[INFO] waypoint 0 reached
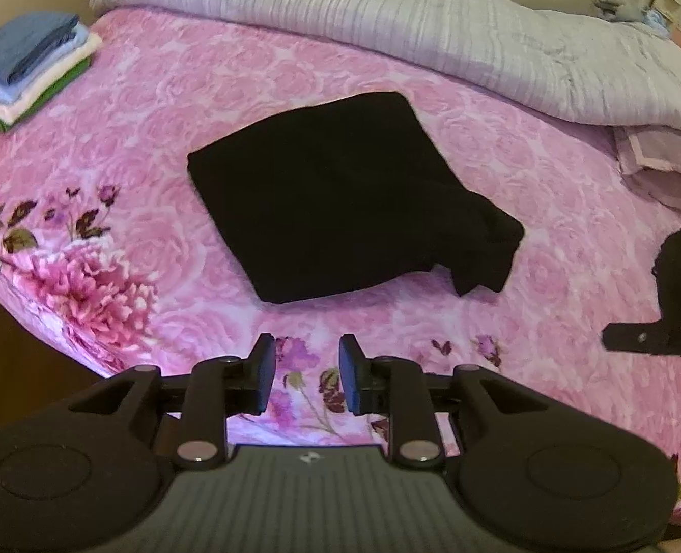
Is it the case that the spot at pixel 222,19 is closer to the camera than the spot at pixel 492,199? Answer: nope
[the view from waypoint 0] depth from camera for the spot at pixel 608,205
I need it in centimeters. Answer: roughly 70.9 centimeters
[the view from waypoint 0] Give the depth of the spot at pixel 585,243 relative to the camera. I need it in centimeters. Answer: roughly 64.1 centimeters
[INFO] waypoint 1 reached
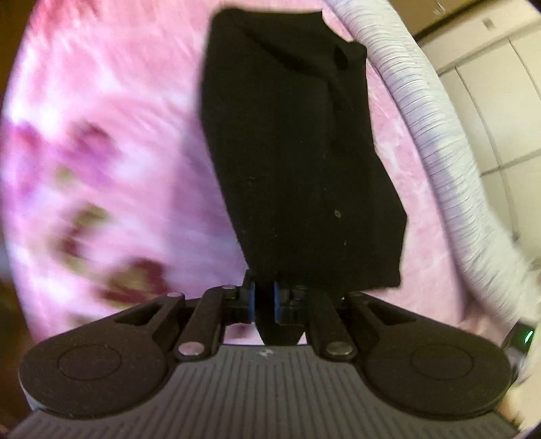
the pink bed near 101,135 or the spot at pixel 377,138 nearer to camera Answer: the pink bed near 101,135
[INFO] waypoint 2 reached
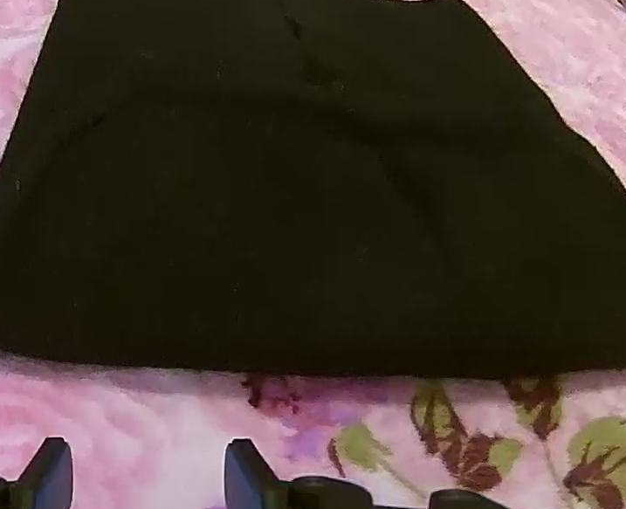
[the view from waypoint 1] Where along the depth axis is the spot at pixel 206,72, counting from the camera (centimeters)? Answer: roughly 25.1 centimeters
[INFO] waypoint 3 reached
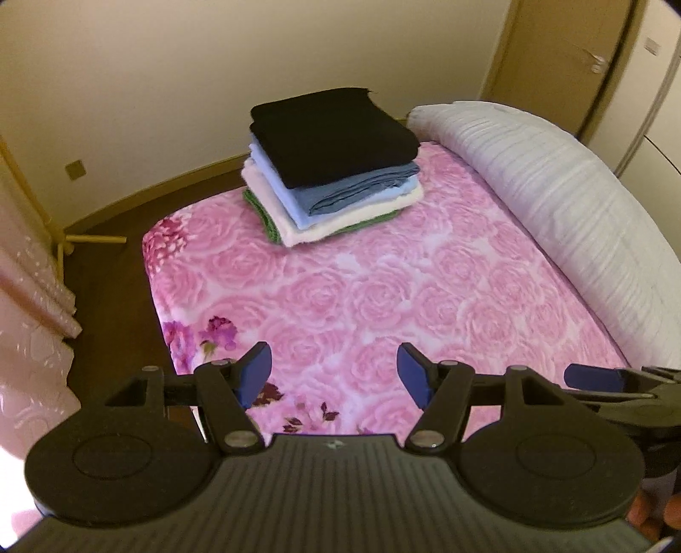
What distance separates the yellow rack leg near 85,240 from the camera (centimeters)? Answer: roughly 109.6 centimeters
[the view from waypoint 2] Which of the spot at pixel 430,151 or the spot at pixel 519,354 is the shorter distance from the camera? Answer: the spot at pixel 519,354
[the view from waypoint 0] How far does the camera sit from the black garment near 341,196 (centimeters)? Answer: roughly 57.1 centimeters
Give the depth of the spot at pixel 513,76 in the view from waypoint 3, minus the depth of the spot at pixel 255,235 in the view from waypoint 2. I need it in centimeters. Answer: 138.1 centimeters
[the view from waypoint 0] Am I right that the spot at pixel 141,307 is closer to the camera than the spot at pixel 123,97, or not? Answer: yep
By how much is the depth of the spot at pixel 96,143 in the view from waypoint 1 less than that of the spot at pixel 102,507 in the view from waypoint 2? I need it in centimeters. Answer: 4.7 centimeters
